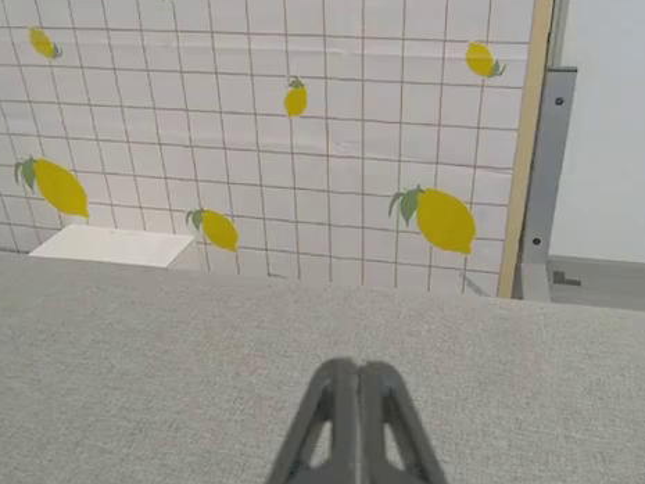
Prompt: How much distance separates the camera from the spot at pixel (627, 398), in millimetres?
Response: 347 mm.

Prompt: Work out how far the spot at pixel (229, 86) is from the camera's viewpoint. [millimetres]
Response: 950 mm.

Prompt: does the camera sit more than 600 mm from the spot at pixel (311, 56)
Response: Yes.

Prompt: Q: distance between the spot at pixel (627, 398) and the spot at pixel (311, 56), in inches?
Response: 26.1 in.

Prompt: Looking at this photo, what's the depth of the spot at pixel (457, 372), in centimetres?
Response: 36.7 cm.

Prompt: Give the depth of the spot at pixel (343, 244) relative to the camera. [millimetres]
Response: 1005 mm.

